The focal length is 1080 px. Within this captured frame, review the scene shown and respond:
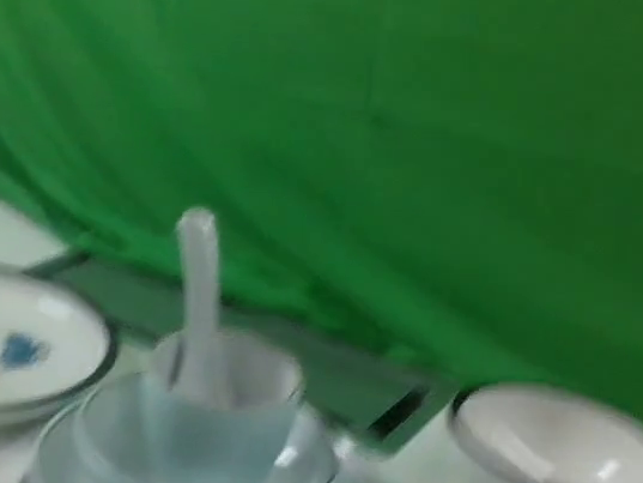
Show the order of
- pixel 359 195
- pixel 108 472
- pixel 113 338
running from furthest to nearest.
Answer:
1. pixel 359 195
2. pixel 113 338
3. pixel 108 472

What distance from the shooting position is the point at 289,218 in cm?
75.5

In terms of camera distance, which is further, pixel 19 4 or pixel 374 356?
pixel 19 4

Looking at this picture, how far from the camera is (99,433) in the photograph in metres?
0.506

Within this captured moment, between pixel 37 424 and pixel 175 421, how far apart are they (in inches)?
5.16

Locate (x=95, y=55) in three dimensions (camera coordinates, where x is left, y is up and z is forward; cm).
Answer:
(17.0, 14.0, 81.6)

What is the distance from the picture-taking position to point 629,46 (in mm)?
635

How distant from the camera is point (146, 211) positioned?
0.815 m

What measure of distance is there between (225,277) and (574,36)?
27.9 centimetres

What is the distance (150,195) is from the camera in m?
0.811

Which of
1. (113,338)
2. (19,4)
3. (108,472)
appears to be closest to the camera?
(108,472)

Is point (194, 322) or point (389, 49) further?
point (389, 49)

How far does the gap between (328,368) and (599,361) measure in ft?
0.538

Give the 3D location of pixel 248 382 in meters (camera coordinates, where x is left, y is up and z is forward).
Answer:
(0.035, -0.068, 0.516)

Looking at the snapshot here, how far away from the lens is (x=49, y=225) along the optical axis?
0.833 metres

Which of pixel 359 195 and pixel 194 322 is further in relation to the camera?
pixel 359 195

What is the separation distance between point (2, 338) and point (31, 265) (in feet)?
0.425

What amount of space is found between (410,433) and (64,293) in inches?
9.26

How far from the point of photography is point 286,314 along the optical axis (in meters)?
0.760

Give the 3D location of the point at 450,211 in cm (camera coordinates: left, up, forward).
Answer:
(-8.1, 1.8, 70.4)

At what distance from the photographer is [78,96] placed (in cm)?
82.9

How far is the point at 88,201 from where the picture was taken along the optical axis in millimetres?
835

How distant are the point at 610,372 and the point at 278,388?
259 millimetres
